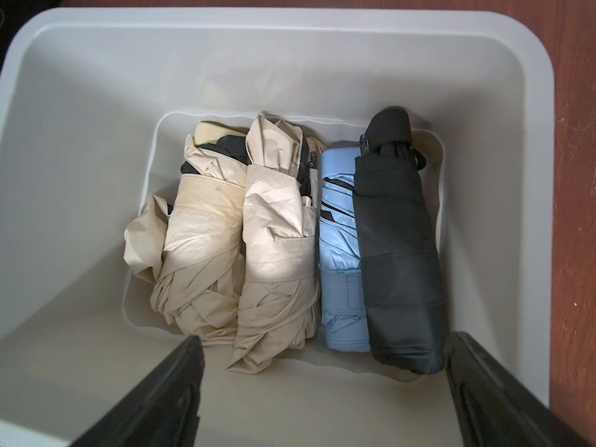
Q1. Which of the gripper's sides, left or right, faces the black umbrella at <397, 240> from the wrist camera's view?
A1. right

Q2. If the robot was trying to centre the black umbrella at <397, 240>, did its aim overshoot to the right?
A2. no

